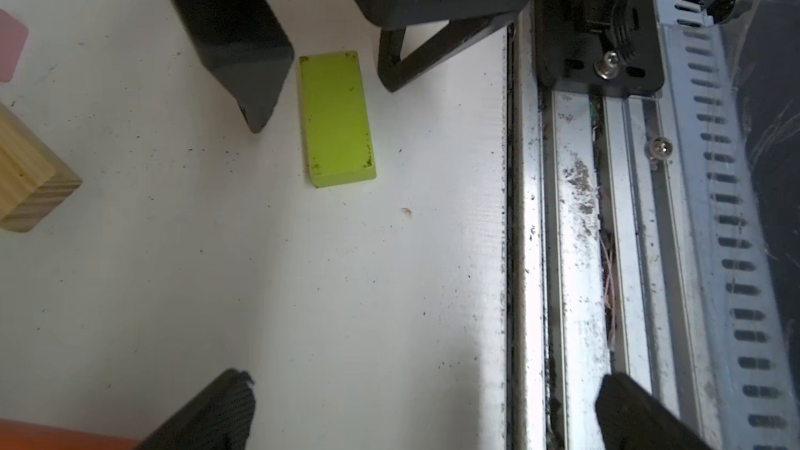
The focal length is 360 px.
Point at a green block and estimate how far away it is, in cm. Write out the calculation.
Location: (337, 136)
Endpoints: (326, 54), (344, 183)
Apparent size = √((344 − 326)² + (183 − 54)²) = 130 px
True size ≈ 6.1 cm
Distance = focal length × true size / apparent size = 360 × 6.1 / 130 = 16.9 cm
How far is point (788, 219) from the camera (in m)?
0.187
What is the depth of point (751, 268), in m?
0.177
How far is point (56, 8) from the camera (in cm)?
18.6
